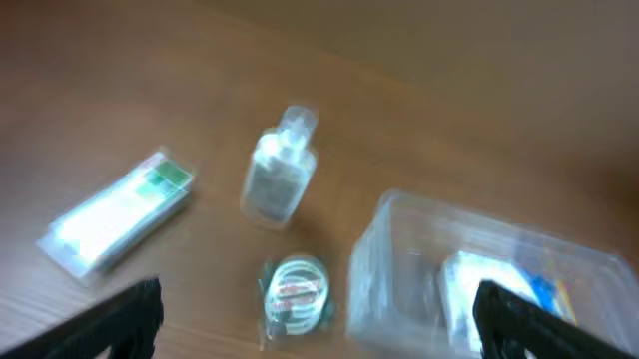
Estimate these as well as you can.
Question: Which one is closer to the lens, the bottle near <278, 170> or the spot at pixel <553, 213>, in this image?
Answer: bottle near <278, 170>

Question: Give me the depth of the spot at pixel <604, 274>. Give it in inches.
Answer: 15

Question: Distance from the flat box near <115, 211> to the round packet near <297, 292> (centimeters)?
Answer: 19

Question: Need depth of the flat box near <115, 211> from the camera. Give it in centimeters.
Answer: 30

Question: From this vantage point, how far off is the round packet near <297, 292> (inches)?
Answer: 12

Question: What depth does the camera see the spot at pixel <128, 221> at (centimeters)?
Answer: 30

